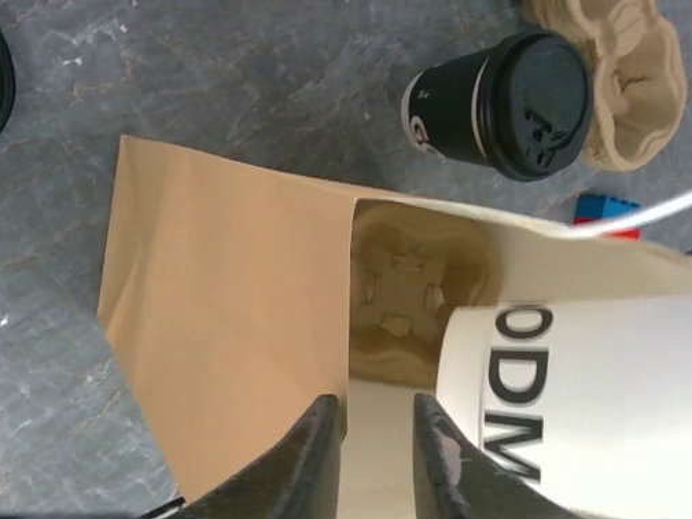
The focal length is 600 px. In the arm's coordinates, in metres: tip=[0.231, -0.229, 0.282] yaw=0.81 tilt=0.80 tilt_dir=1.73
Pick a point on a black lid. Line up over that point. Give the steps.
Black lid: pixel (536, 78)
Going straight down, the gripper lands at: (144, 263)
Offset right in the image ≈ 0.206 m
Offset up in the image ≈ 0.107 m
Image right, in the arm's axes = (cos(yaw), sin(yaw)) = (cos(0.81), sin(0.81)) = (0.689, 0.724)
Image up, in the arm's axes = (-sin(yaw), cos(yaw)) = (-0.724, 0.689)
Move = offset right · image right + offset up · image up = 0.206 · (0.689, 0.724) + 0.107 · (-0.724, 0.689) = (0.064, 0.223) m
Target = tip + move = (0.231, -0.229) + (0.064, 0.223) = (0.295, -0.006) m
Length of the move = √(0.064² + 0.223²) = 0.232 m
Lined up before moving (within 0.02 m)? 0.232 ≥ 0.02, so no
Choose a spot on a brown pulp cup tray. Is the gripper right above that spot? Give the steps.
Brown pulp cup tray: pixel (621, 33)
Going straight down, the gripper lands at: (144, 263)
Offset right in the image ≈ 0.335 m
Offset up in the image ≈ 0.152 m
Image right, in the arm's axes = (cos(yaw), sin(yaw)) = (cos(0.81), sin(0.81)) = (0.689, 0.724)
Image up, in the arm's axes = (-sin(yaw), cos(yaw)) = (-0.724, 0.689)
Move = offset right · image right + offset up · image up = 0.335 · (0.689, 0.724) + 0.152 · (-0.724, 0.689) = (0.121, 0.347) m
Target = tip + move = (0.231, -0.229) + (0.121, 0.347) = (0.352, 0.118) m
Length of the move = √(0.121² + 0.347²) = 0.367 m
Lined up (within 0.02 m)? 0.367 ≥ 0.02, so no
